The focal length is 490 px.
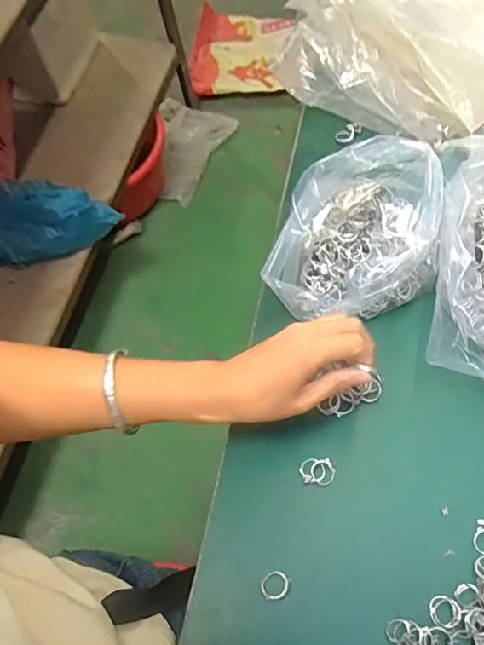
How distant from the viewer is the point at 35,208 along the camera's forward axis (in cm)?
119.3

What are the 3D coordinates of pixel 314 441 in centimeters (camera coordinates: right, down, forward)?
(6.2, 10.3, 39.4)

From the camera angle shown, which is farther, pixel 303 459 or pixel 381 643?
pixel 303 459

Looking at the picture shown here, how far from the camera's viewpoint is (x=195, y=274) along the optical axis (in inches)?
55.92

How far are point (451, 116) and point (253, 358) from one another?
392mm

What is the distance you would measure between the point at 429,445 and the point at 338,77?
40.5 centimetres

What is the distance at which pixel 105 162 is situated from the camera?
142.1cm

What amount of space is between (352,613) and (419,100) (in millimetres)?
538

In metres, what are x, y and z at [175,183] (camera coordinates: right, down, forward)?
(-0.164, -0.366, 1.639)

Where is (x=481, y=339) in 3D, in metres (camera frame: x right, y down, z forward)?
(0.215, 0.017, 0.416)

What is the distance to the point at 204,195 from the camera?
1.607m

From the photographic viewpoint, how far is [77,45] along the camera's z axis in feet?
5.032

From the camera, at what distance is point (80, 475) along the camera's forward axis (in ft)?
3.813

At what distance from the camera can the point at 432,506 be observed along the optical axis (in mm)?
355

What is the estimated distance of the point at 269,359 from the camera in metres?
0.350

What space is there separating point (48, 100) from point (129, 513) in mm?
1046

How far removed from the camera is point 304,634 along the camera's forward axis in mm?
319

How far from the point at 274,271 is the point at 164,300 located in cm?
99.0

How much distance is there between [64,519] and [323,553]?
0.931m
